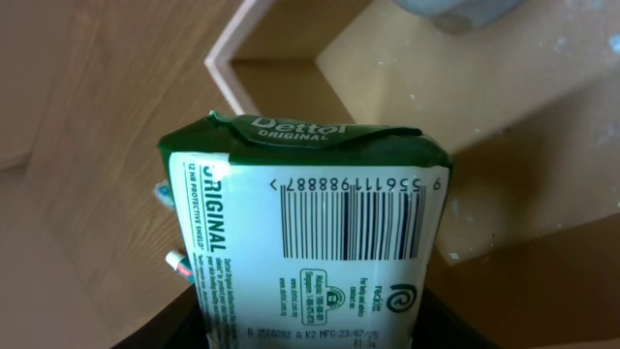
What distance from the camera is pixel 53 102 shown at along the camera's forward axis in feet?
1.60

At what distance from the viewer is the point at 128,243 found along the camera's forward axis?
49.0 centimetres

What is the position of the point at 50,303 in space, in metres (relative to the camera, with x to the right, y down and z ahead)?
(-0.522, 0.267, 0.633)

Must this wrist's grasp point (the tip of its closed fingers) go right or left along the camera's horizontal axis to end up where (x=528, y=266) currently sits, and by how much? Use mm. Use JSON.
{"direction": "right", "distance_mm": 126}

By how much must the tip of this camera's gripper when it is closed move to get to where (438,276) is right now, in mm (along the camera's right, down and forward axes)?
(93, 38, 126)

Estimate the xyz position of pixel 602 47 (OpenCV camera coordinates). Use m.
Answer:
(0.146, -0.062, 0.155)

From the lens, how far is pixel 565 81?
0.17m

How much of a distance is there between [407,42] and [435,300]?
175 mm

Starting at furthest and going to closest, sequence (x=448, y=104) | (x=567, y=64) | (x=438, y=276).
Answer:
(x=438, y=276) > (x=448, y=104) > (x=567, y=64)

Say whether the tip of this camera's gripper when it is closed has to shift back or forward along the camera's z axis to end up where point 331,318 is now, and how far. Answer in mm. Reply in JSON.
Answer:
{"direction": "back", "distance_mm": 27}

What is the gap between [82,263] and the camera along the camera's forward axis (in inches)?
24.40

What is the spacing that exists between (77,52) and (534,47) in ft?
1.64

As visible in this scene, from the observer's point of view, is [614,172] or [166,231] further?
[166,231]

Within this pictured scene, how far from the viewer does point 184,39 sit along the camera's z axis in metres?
0.30

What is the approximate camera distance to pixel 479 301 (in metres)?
0.17

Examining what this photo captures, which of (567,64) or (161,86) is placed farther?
(161,86)

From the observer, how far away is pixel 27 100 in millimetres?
466

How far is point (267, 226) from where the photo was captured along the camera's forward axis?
61 mm

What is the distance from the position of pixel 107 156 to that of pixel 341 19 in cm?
40.5

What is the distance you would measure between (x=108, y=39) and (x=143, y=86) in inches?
3.02

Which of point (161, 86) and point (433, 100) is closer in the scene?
point (433, 100)

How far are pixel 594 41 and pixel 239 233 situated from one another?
198 mm

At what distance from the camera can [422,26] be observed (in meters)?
0.19

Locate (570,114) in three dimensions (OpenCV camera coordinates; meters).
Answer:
(0.142, -0.031, 0.168)

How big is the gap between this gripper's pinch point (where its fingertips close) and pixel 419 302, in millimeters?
38

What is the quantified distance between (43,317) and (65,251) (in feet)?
0.42

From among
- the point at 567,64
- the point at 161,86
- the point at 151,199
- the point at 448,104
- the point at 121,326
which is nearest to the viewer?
the point at 567,64
